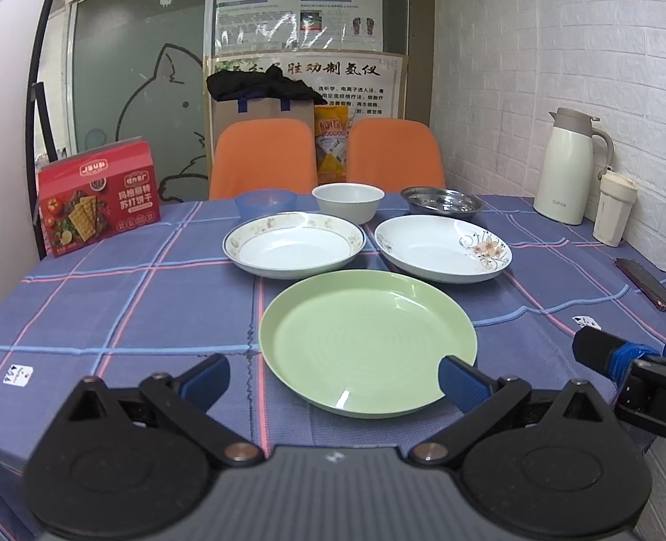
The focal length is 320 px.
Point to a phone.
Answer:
(646, 284)

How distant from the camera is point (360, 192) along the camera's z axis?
54.6cm

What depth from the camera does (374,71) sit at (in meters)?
1.302

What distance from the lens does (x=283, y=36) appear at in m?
1.178

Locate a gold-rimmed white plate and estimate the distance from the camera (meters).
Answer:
(293, 245), 0.429 meters

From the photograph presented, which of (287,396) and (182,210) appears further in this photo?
(182,210)

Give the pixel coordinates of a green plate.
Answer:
[367, 338]

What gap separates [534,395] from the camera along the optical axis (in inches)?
3.23

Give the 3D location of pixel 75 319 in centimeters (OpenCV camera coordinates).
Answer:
(-29.2, 5.3, 27.6)

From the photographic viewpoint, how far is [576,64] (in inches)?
19.97

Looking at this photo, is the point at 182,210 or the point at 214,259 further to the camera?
the point at 182,210

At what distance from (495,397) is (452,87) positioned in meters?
1.450

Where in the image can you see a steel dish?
[441,202]

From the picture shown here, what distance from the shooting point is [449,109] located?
123.0 centimetres

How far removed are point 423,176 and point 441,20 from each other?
850mm

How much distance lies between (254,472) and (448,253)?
41.3 centimetres

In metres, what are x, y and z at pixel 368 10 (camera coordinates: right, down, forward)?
(0.159, -1.220, 1.137)

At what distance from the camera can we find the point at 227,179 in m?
1.000

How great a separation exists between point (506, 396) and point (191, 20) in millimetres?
1741

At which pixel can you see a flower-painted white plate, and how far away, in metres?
(443,249), 0.429 metres

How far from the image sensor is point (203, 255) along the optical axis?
1.356ft

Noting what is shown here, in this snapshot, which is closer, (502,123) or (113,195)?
(113,195)

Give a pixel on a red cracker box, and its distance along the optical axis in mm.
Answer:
[99,195], 435 mm
